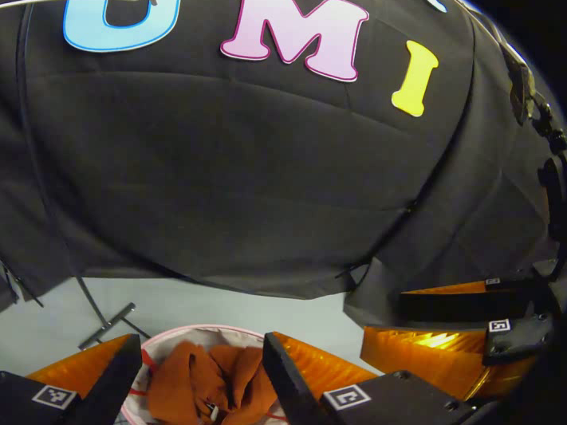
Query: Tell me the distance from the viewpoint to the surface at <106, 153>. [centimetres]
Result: 54.4 cm
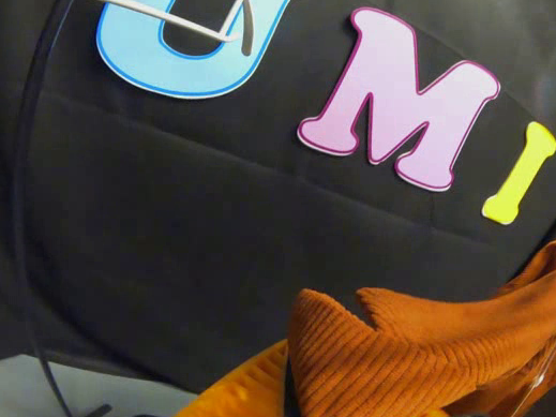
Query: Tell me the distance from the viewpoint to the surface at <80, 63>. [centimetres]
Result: 44.4 cm
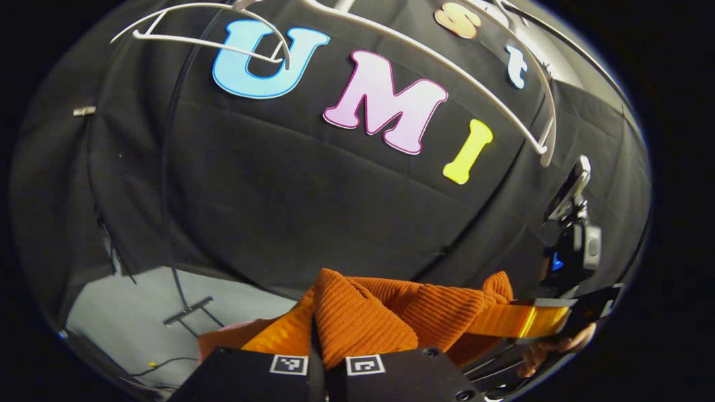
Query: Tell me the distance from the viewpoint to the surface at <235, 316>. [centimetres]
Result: 84.4 cm
